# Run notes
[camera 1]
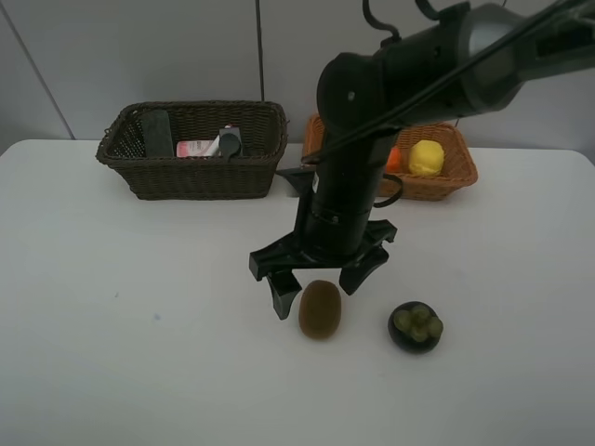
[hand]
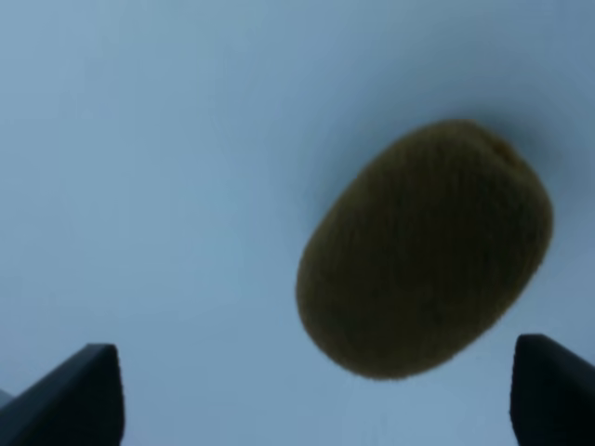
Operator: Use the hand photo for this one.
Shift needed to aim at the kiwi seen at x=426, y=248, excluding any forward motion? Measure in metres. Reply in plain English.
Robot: Translate 0.028 m to the right and 0.015 m up.
